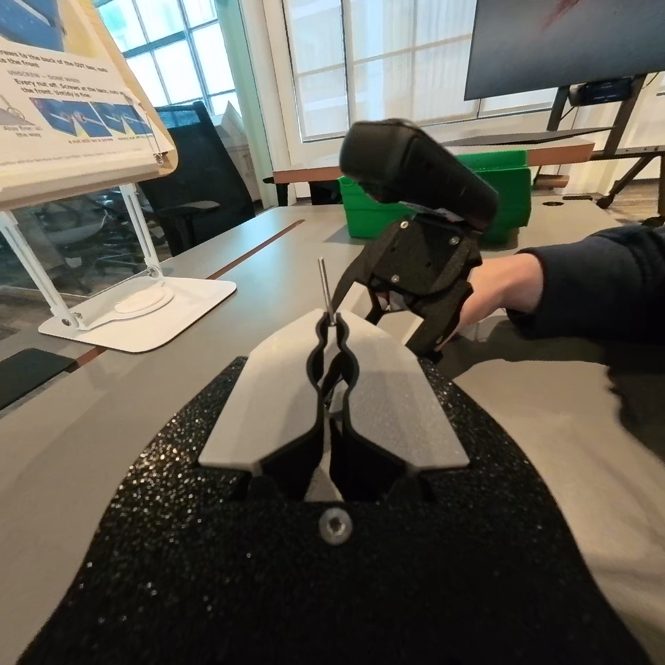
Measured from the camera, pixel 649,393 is 0.190 metres away.
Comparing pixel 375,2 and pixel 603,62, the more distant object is pixel 375,2.
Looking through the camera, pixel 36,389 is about 0.278 metres away.
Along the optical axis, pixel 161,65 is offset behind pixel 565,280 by 3.821 metres.
